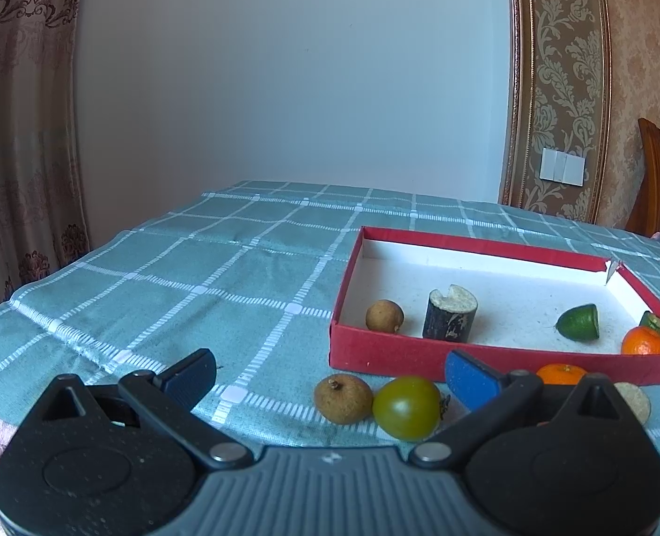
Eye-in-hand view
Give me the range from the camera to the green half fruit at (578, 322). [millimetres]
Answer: 218 millimetres
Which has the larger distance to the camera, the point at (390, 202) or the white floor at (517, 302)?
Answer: the point at (390, 202)
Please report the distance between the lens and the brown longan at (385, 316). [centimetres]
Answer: 22.8 centimetres
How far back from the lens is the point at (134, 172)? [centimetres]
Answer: 85.2 centimetres
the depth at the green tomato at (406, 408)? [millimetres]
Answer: 151 millimetres
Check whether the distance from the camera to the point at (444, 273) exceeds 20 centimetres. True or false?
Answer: true
